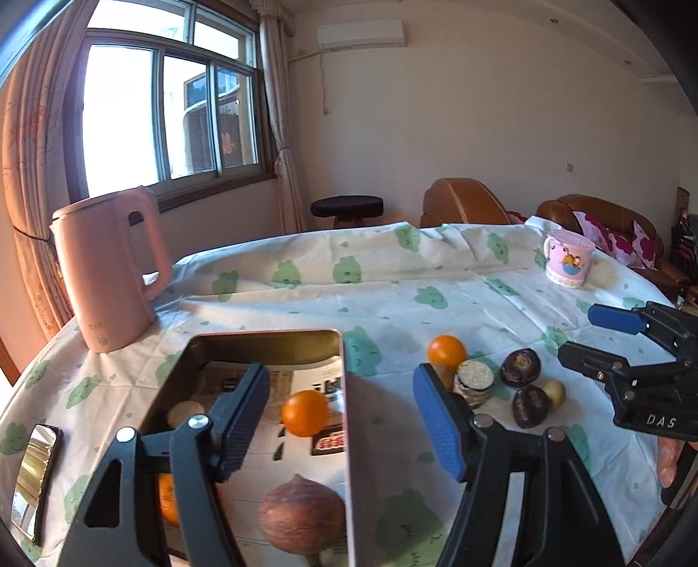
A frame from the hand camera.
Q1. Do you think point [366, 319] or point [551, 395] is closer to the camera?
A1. point [551, 395]

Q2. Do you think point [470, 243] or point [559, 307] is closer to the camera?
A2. point [559, 307]

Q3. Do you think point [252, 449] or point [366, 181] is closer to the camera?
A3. point [252, 449]

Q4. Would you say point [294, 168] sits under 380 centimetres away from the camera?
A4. yes

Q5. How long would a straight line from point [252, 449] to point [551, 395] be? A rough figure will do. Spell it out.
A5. twenty-five centimetres

